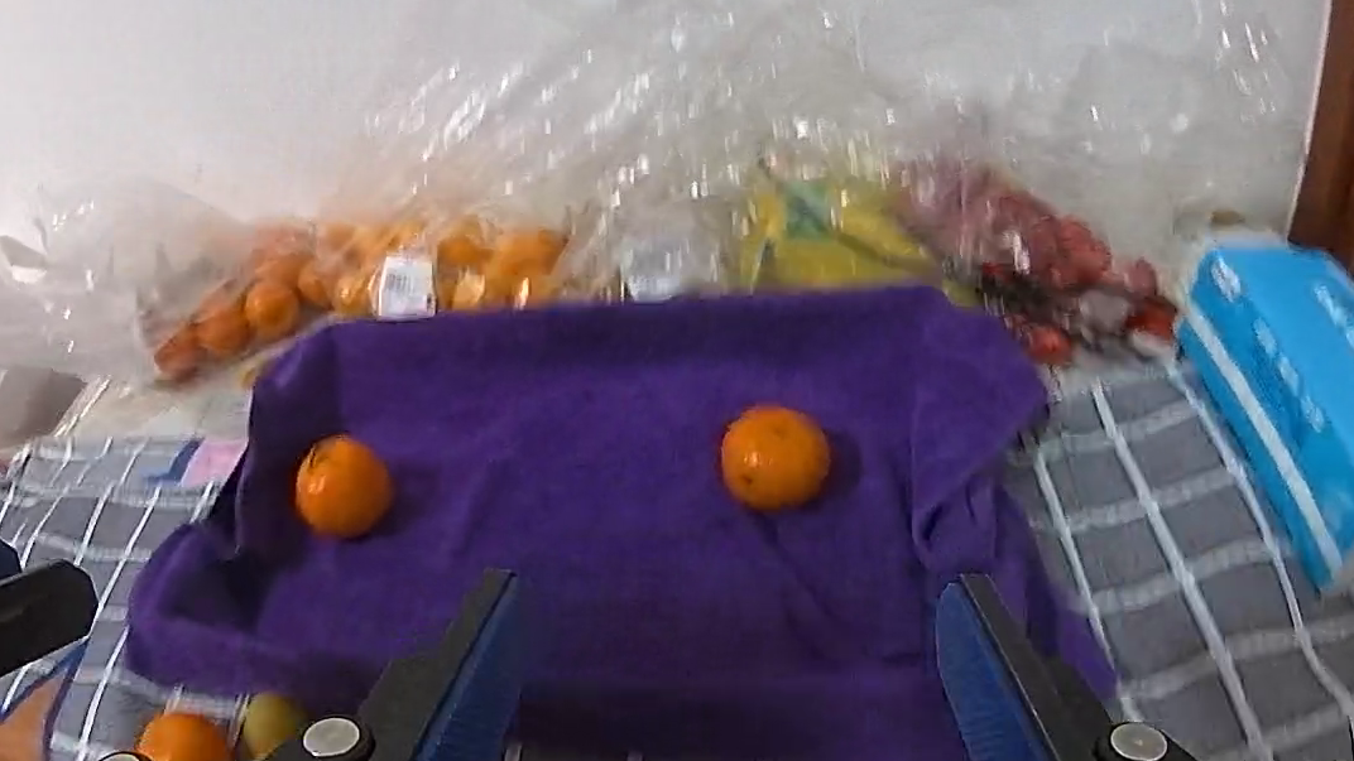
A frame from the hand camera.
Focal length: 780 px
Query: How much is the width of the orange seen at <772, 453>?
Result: 0.043 m
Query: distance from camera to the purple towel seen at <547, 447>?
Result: 0.351 m
